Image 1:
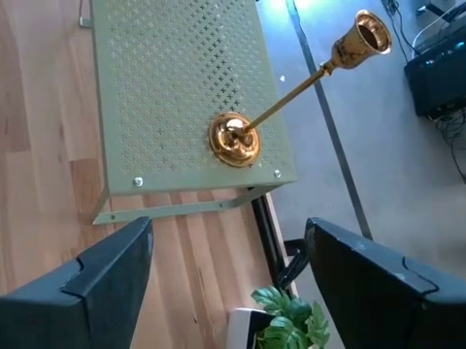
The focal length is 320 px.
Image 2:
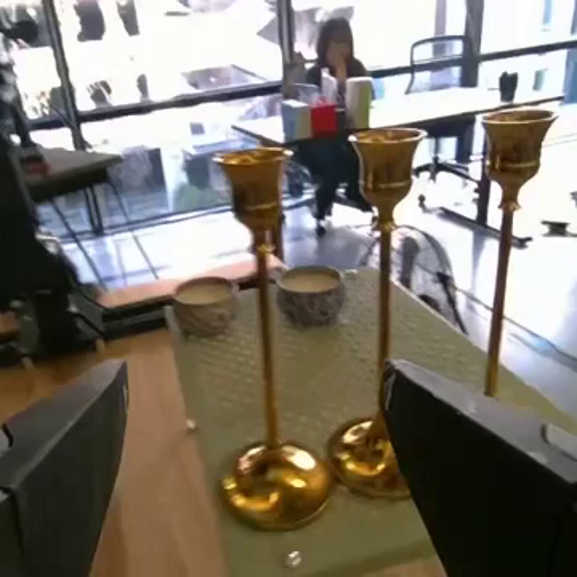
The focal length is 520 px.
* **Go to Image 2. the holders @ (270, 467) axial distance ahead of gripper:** 14.3 centimeters.
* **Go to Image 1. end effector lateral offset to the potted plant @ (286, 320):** Right by 8.4 centimeters.
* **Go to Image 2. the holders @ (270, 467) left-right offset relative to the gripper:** Right by 2.0 centimeters.
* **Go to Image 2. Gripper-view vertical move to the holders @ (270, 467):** Down.
